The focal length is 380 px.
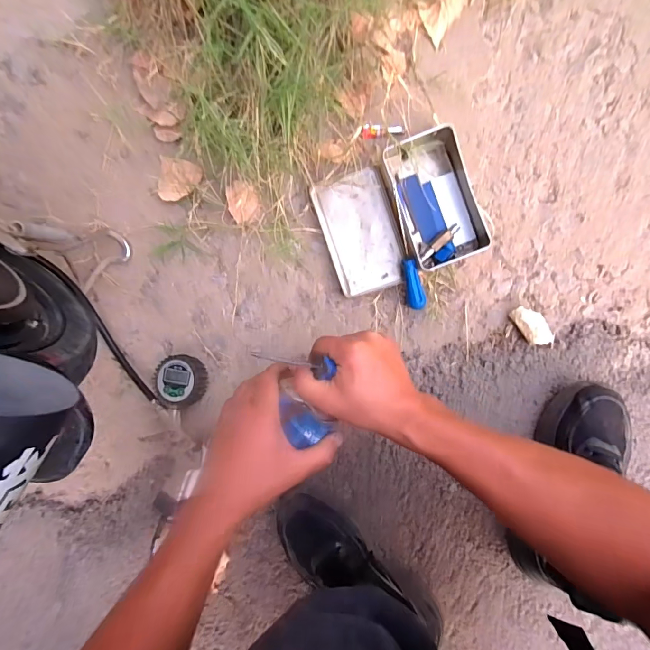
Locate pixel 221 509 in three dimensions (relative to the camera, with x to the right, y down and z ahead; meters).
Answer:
(-0.080, 0.143, 0.293)

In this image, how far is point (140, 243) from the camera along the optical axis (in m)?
0.56

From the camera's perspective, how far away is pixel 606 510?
0.875 ft

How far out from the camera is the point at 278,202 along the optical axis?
532 millimetres

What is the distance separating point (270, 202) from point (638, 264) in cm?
53.2

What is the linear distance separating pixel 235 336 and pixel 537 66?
571mm

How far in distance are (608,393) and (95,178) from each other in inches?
30.24

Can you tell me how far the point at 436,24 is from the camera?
51.2 centimetres

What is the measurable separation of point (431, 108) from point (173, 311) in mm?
472

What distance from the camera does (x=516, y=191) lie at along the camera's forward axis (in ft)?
1.77

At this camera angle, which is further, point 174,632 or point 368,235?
point 368,235

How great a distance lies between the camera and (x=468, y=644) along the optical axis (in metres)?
0.53

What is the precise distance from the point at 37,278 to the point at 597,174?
76.7cm

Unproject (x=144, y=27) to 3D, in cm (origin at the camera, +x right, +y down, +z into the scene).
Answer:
(-24.1, -39.9, 50.7)

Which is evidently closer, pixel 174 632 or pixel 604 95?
pixel 174 632

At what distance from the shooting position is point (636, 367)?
53.2cm

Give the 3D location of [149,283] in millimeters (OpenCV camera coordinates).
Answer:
(-264, -62, 570)

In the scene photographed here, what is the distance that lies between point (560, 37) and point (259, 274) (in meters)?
0.53

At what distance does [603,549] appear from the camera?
258 mm

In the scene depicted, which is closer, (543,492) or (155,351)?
(543,492)

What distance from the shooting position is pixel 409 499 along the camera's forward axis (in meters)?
0.52
